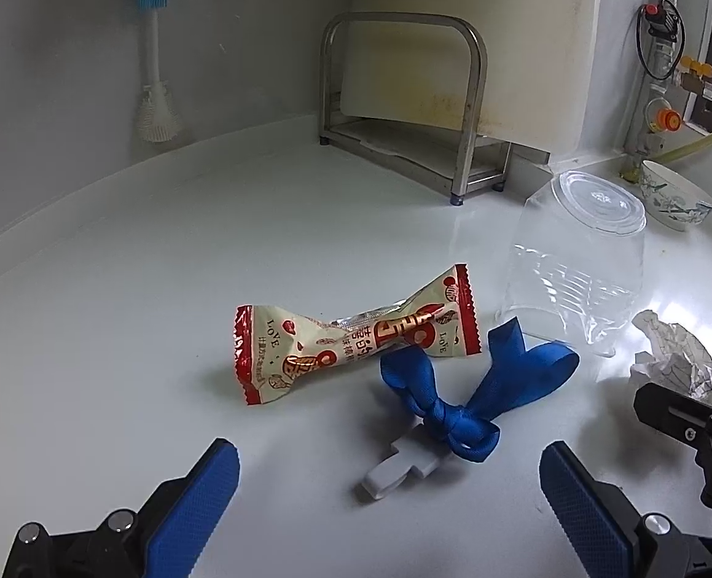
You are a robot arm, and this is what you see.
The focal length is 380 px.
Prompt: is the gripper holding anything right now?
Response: no, nothing

Prompt: Any idea how far point 153,211 is from the red-and-cream snack wrapper at pixel 354,335? Use metres.
Response: About 0.270 m, straight-line.

Prompt: depth of the knotted blue ribbon at pixel 453,419
Use metres.
Response: About 0.141 m.

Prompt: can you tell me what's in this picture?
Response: a robot gripper is open over a white counter with a wrapped snack, a blue ribbon bow on a white piece, a clear plastic cup and a metal rack behind them.

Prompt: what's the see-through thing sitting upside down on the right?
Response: a clear plastic cup

